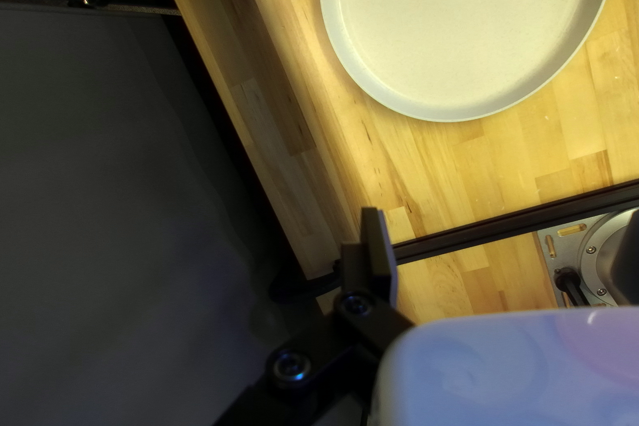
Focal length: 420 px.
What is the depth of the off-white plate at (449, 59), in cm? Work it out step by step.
Real size ≈ 21.3 cm
Edges: (340, 60), (568, 60)
Size in the image = 568 - 340 = 228 px
Distance from the camera = focal length × real size / size in the image = 420 × 21.3 / 228 = 39.2 cm
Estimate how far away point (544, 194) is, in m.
0.45
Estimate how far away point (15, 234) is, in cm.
33.8
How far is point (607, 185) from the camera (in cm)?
43.6
